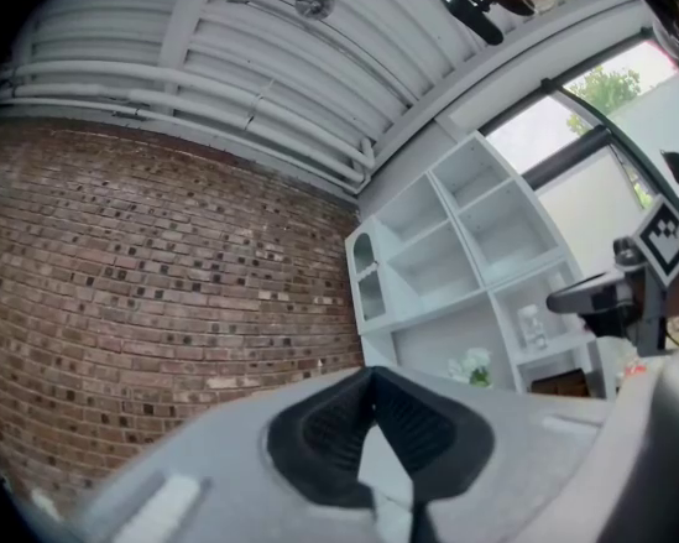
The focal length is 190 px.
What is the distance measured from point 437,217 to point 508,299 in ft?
1.95

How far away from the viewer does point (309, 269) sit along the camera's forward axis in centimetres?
113.2

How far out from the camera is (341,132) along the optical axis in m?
1.41

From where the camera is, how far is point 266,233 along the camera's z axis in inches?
41.94

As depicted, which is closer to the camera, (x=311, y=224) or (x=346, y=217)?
(x=311, y=224)

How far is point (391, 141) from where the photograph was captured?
51.30 inches

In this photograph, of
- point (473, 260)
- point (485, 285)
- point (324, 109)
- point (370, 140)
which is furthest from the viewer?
point (370, 140)

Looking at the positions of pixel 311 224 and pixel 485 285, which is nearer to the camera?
pixel 485 285

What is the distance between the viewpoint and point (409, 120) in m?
1.15

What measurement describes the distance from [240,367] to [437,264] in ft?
3.50

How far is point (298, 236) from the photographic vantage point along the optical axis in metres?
1.19

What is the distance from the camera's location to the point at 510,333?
44.5 cm

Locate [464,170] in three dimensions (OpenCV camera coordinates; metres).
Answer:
(0.597, -0.510, 0.724)

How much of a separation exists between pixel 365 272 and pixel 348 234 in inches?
22.43

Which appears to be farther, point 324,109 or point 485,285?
point 324,109

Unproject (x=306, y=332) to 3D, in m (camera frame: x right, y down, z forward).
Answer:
(-0.178, 0.315, 0.947)

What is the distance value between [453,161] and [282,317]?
1116 mm

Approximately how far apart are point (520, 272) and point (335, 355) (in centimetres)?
92.6

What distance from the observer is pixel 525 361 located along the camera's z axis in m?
0.34

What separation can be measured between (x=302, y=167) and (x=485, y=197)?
1217mm

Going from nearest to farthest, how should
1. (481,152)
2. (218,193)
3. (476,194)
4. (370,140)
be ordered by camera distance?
(481,152)
(476,194)
(218,193)
(370,140)

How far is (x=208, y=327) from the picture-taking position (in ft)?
2.32

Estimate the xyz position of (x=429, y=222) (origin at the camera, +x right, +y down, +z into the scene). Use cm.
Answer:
(52.4, -29.6, 99.2)
